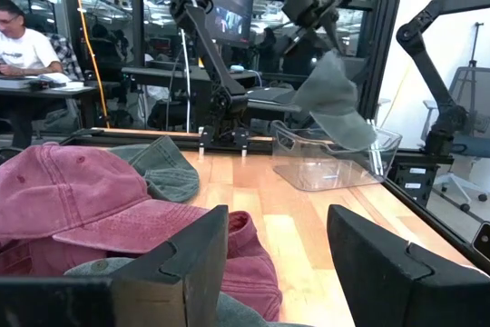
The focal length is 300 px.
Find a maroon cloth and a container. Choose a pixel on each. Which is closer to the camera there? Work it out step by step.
Maroon cloth: at (64, 209), depth: about 27.3 cm
Container: at (315, 163), depth: about 54.3 cm
Comparison: 27.3 < 54.3
Answer: maroon cloth
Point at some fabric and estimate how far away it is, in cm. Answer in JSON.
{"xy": [157, 160], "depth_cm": 54.0}
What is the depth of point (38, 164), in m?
0.281
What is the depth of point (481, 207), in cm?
260.3
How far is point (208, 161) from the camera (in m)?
0.692
